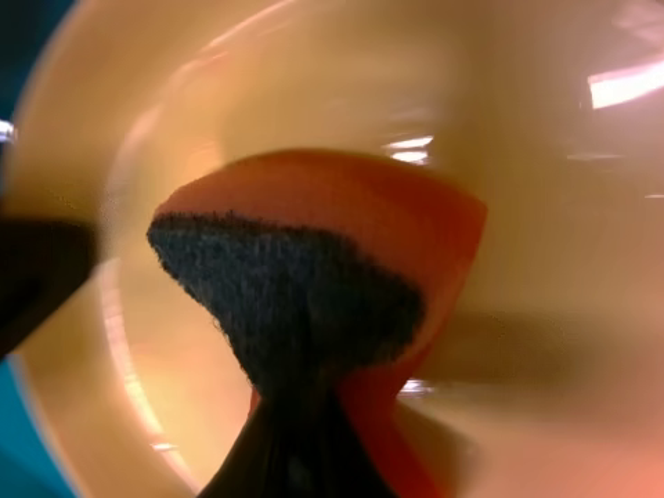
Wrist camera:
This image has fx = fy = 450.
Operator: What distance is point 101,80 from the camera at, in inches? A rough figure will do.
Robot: Looks like 4 inches.
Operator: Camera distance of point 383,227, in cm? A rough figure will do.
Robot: Depth: 8 centimetres.
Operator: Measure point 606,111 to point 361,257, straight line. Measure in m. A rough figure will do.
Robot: Close to 0.05 metres.
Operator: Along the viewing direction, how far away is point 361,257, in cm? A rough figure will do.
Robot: Its depth is about 7 centimetres.
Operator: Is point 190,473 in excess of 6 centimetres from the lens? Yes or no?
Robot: Yes.
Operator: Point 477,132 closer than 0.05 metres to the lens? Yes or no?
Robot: No.
